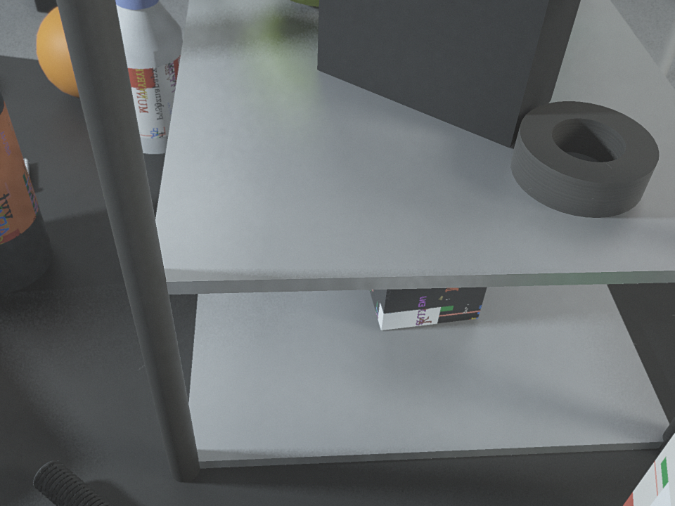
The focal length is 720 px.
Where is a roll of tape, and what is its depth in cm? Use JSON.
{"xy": [578, 177], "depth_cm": 29.7}
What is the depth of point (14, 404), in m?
0.395
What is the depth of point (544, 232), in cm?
30.1
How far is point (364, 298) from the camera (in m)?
0.451
